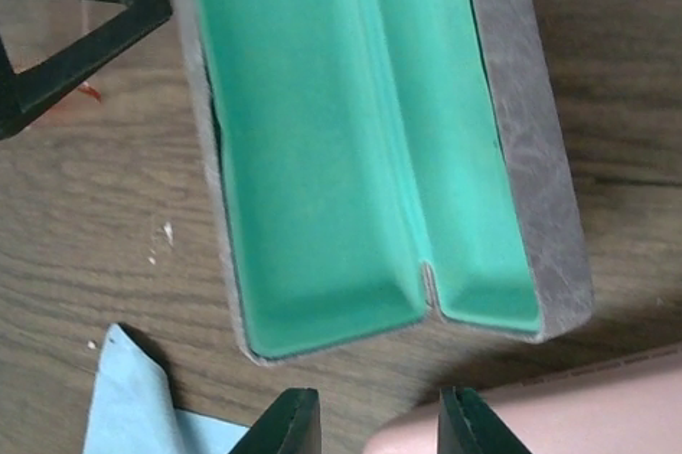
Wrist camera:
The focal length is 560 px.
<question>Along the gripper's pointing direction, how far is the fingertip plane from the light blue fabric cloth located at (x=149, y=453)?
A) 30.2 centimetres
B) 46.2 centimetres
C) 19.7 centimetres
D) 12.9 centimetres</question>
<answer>D</answer>
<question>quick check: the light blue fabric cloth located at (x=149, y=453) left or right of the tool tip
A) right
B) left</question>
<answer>B</answer>
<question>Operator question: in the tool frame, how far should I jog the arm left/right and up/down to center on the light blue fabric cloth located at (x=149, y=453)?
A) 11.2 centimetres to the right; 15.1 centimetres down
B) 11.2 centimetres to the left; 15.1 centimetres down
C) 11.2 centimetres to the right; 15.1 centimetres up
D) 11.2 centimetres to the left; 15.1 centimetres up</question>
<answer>B</answer>
